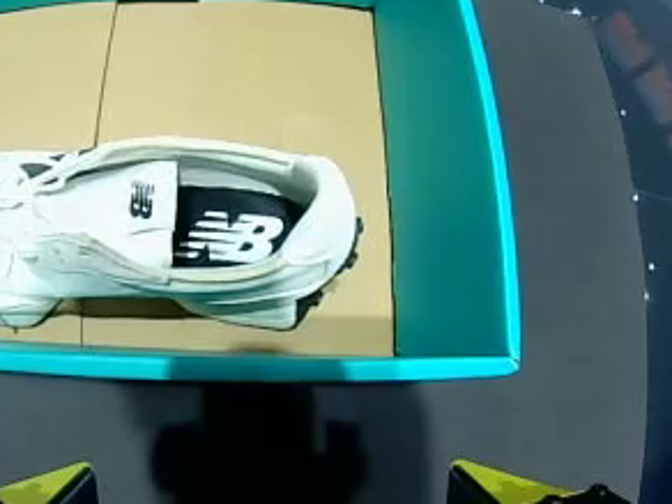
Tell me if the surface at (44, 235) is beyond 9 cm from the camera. yes
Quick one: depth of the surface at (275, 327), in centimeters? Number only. 31.1
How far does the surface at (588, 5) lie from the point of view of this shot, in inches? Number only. 19.2
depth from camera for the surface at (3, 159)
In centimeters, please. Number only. 22.4
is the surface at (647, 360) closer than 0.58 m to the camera yes
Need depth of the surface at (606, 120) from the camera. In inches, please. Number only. 17.6
